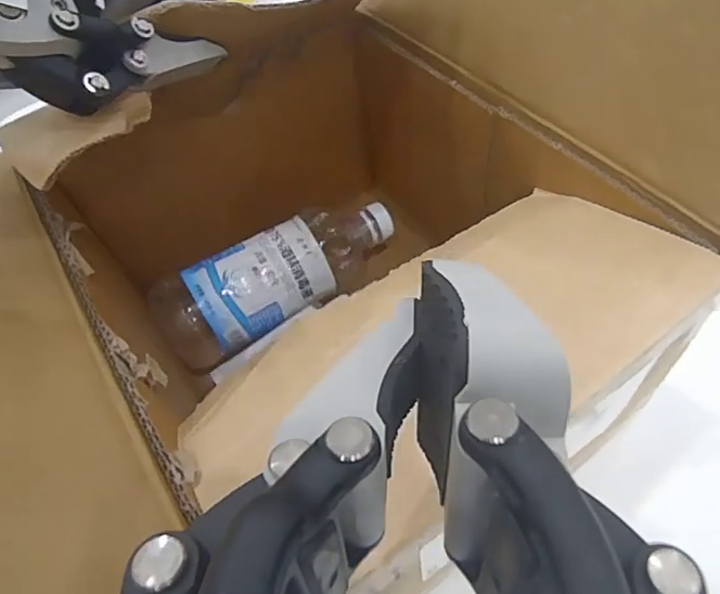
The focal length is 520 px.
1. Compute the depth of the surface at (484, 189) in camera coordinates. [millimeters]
Around 322 mm.
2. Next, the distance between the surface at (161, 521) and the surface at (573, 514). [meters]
Around 0.146 m.
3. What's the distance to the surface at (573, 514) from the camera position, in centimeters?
Around 6.7 cm.
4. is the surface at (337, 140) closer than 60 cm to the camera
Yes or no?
Yes.
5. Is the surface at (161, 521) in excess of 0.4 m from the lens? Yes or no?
No.
